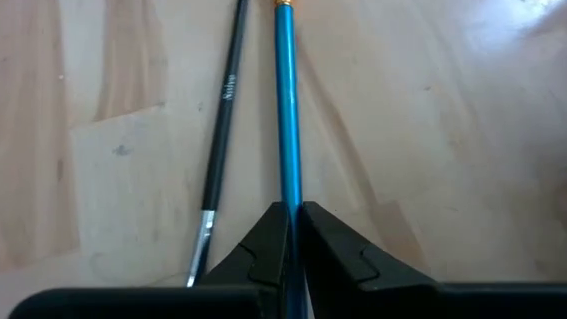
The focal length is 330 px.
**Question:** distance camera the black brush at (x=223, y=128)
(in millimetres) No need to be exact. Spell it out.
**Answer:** one hundred twenty-four millimetres

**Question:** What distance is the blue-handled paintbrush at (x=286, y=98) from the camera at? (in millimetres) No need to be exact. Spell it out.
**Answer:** one hundred twenty-four millimetres

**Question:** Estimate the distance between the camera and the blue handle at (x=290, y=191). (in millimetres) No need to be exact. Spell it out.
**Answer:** one hundred twelve millimetres

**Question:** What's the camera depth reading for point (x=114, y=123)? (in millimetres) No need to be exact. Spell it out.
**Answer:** one hundred twenty-seven millimetres

